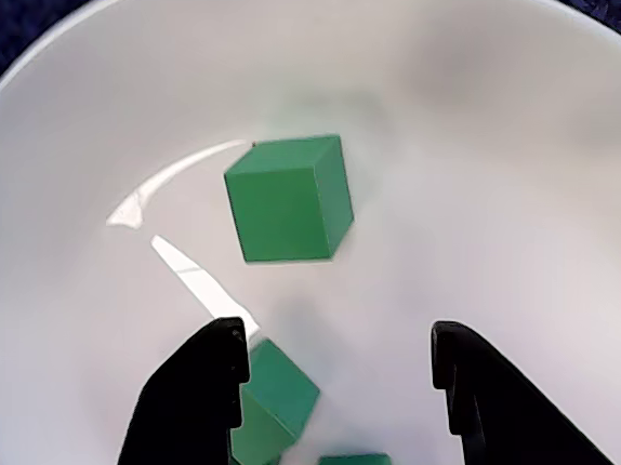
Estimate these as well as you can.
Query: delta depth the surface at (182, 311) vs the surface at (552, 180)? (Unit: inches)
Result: 2.0 in.
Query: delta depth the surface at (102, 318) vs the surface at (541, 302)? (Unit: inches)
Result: 1.6 in.
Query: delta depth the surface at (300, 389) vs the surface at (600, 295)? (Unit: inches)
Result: 1.3 in.
